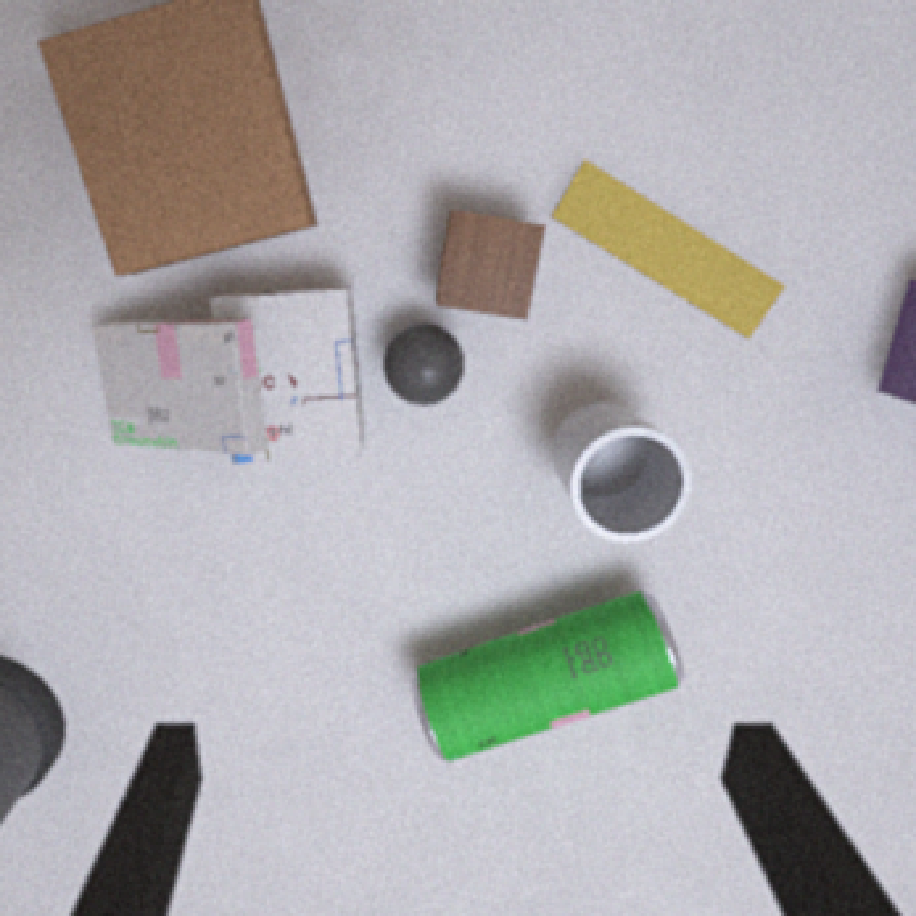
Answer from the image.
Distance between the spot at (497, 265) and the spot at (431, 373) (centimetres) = 5.6
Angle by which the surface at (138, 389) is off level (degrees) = 31
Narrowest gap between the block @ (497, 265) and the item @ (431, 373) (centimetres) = 1.0
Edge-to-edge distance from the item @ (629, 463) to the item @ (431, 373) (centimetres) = 5.8
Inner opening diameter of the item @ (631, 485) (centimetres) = 4.6
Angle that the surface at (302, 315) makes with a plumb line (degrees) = 90
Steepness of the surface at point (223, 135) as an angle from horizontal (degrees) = 0
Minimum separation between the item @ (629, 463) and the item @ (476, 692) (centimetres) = 4.6
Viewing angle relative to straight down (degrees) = 14
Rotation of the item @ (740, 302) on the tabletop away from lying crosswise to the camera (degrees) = 31
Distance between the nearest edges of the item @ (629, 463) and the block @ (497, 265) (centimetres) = 5.7
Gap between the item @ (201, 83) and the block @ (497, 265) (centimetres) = 6.1
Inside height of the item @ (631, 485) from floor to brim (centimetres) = 5.9
